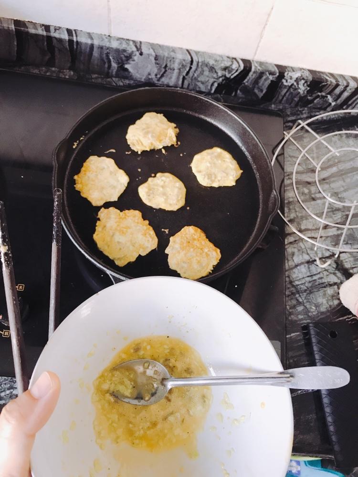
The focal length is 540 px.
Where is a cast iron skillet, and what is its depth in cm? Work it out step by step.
Pixel: (202, 204)
Opposite edges: (53, 152), (277, 204)
Size in the image = √((277 − 53)² + (204 − 152)²) = 230 px
Actual size ≈ 27.6 cm
Depth = focal length × actual size / size in the image = 540 × 27.6 / 230 = 64.8 cm
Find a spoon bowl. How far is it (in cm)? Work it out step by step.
Pixel: (144, 382)
Opposite edges: (118, 399), (165, 368)
Size in the image = √((165 − 118)² + (399 − 368)²) = 56 px
Actual size ≈ 5.2 cm
Depth = focal length × actual size / size in the image = 540 × 5.2 / 56 = 50.1 cm
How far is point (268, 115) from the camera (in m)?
0.707
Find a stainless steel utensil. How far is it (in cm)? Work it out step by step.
Pixel: (163, 382)
Opposite edges: (111, 393), (348, 376)
Size in the image = √((348 − 111)² + (393 − 376)²) = 238 px
Actual size ≈ 20.6 cm
Depth = focal length × actual size / size in the image = 540 × 20.6 / 238 = 46.7 cm
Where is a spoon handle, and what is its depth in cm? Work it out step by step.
Pixel: (276, 378)
Opposite edges: (163, 381), (349, 377)
Size in the image = √((349 − 163)² + (381 − 377)²) = 186 px
Actual size ≈ 15.6 cm
Depth = focal length × actual size / size in the image = 540 × 15.6 / 186 = 45.3 cm
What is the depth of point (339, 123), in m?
0.717
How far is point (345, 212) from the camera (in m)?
0.670
